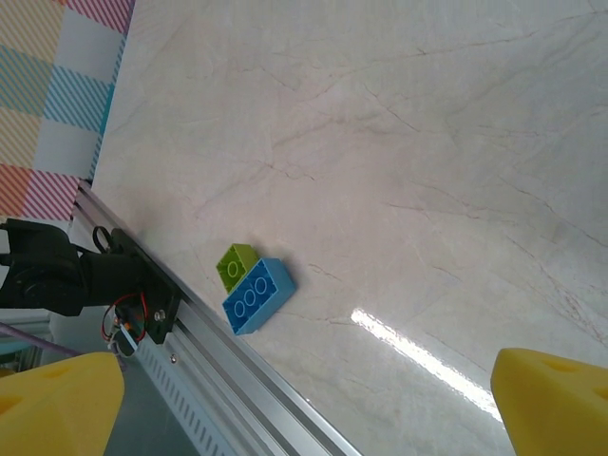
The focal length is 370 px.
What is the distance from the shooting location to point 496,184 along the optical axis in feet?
0.662

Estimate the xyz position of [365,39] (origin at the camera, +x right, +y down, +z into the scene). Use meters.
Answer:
(0.048, -0.139, 0.271)

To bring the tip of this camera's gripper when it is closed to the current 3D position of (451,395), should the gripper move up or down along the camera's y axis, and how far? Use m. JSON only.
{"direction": "down", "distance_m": 0.058}

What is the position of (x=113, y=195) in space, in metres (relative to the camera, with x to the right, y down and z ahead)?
(-0.281, -0.051, 0.561)

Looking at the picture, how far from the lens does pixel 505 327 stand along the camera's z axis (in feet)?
0.631

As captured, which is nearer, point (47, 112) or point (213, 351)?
point (213, 351)

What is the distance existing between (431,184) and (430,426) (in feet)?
0.463

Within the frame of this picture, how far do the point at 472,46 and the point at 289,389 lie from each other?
26.7 centimetres

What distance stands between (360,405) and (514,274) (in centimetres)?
12.9

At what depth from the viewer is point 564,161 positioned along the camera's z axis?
18.2cm

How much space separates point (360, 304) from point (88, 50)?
63.2cm

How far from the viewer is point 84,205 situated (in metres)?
0.646

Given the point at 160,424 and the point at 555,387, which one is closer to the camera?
the point at 555,387

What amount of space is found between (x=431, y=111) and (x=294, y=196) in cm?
12.2

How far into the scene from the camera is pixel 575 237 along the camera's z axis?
17.6cm

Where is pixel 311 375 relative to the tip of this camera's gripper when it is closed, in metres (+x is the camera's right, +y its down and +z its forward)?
(0.007, 0.073, 0.183)

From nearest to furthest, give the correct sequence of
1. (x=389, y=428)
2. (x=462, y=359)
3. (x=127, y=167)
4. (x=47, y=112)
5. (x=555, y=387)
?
(x=555, y=387) < (x=462, y=359) < (x=389, y=428) < (x=127, y=167) < (x=47, y=112)

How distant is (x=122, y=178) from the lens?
0.544 metres

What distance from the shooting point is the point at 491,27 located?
0.211 meters

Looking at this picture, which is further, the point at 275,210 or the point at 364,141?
the point at 275,210

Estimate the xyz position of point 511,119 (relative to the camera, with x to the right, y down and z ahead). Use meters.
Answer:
(0.114, -0.059, 0.200)

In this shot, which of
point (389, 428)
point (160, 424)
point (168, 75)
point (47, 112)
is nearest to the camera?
point (389, 428)

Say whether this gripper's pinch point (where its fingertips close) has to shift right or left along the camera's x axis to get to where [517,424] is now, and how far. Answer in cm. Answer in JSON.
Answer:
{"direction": "right", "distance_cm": 4.8}

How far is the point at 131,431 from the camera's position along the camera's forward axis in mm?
452

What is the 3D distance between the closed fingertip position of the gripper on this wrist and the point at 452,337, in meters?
0.147

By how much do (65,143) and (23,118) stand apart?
6.8cm

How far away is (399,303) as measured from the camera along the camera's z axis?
0.234m
